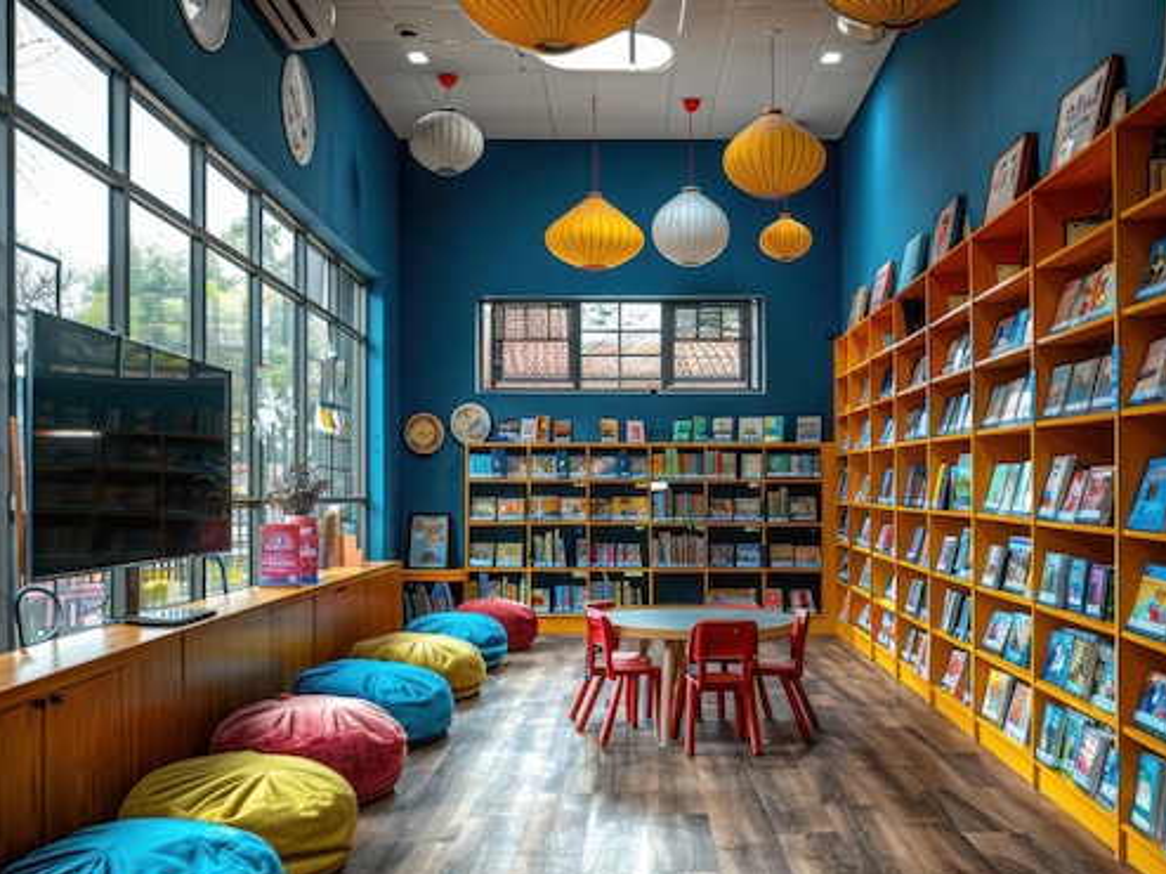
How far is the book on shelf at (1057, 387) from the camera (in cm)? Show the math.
Endpoints: (1064, 364), (1052, 417)
Actual size ≈ 23.5 cm
Size in pixels = √((1064 - 1052)² + (417 - 364)²) = 54 px
Focal length ≈ 980 px
Distance = focal length × actual size / size in pixels = 980 × 23.5 / 54 = 426.5 cm
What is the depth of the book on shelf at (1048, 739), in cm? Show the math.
Endpoints: (1056, 703), (1045, 765)
Actual size ≈ 26.8 cm
Size in pixels = √((1056 - 1045)² + (765 - 703)²) = 63 px
Distance = focal length × actual size / size in pixels = 980 × 26.8 / 63 = 416.9 cm
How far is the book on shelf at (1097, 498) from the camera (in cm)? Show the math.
Endpoints: (1097, 465), (1093, 524)
Actual size ≈ 23.2 cm
Size in pixels = √((1097 - 1093)² + (524 - 465)²) = 59 px
Distance = focal length × actual size / size in pixels = 980 × 23.2 / 59 = 385.4 cm
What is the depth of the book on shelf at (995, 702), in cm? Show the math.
Endpoints: (1003, 671), (989, 722)
Actual size ≈ 26.3 cm
Size in pixels = √((1003 - 989)² + (722 - 671)²) = 53 px
Distance = focal length × actual size / size in pixels = 980 × 26.3 / 53 = 486.3 cm
